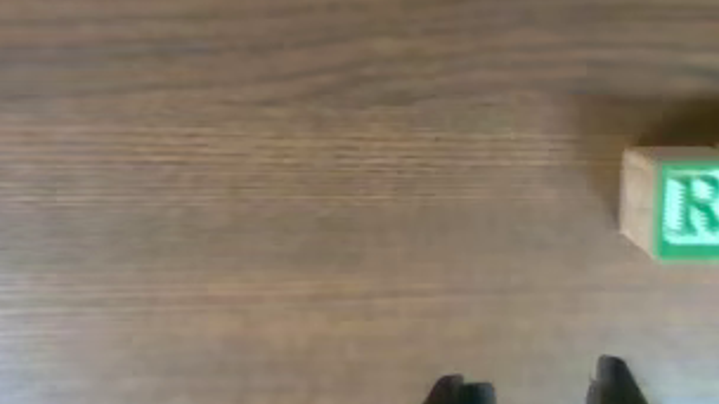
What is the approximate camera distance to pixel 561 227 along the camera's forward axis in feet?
0.818

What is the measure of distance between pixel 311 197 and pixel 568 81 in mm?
90

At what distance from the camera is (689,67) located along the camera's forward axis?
0.235 meters

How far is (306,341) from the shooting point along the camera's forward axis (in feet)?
0.854

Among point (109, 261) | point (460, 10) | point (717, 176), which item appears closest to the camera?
point (717, 176)

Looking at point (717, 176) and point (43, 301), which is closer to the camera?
point (717, 176)

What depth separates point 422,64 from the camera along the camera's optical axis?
0.239 metres

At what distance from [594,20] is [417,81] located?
0.060 m

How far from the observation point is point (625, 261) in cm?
25.1

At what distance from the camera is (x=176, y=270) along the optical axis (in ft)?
0.839

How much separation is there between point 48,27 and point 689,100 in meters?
0.198

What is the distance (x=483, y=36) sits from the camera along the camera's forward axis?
236 millimetres

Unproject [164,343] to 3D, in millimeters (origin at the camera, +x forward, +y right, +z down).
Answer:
(261, -59, 44)

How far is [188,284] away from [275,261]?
28 millimetres

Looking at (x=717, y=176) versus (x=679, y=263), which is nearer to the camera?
(x=717, y=176)

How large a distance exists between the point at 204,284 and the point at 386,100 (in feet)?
0.266

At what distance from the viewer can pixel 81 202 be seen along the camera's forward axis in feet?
0.825

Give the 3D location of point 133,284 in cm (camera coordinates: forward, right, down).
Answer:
(25.7, -6.7, 2.5)

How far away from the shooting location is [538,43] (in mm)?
236

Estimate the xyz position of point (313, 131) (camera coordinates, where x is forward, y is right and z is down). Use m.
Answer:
(0.245, -0.013, -0.022)

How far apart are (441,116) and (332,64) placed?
37 mm

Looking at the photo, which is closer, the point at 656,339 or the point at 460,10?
the point at 460,10

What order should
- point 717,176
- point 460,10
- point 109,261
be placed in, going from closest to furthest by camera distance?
point 717,176
point 460,10
point 109,261
